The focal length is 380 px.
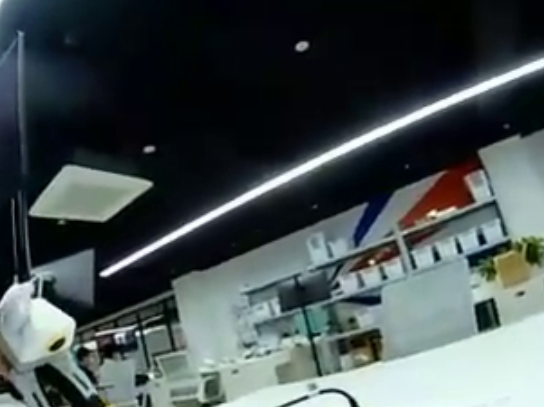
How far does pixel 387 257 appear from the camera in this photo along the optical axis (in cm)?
516.9

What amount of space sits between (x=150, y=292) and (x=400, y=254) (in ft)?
11.581

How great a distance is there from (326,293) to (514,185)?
2.949 metres

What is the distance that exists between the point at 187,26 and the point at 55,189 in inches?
71.45

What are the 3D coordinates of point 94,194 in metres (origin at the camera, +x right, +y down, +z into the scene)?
(-1.605, -0.119, 3.205)

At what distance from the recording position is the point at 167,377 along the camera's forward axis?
3.566 m

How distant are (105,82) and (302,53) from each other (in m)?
1.388

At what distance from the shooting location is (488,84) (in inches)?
125.90

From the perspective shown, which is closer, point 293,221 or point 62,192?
point 62,192

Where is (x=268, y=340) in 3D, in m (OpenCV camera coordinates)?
(-0.046, 1.916, 5.076)

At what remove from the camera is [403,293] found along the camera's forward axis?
151.5cm

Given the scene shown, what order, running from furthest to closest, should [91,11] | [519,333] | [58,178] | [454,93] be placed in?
[454,93]
[58,178]
[91,11]
[519,333]

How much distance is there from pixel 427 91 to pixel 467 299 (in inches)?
104.94

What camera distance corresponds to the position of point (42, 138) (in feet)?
8.209

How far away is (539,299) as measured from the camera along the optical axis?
2109mm

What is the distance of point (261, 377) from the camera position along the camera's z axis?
10.991ft

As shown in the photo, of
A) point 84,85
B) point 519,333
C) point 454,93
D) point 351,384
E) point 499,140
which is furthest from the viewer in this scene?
point 499,140

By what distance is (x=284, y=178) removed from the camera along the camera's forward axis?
3899 millimetres

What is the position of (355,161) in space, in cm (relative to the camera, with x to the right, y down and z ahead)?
(100.2, -51.7, 452.7)

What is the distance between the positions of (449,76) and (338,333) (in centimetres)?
358.9

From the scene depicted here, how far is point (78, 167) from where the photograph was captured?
279.4 cm

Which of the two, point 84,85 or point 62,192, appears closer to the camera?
point 84,85

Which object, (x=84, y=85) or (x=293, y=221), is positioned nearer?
(x=84, y=85)
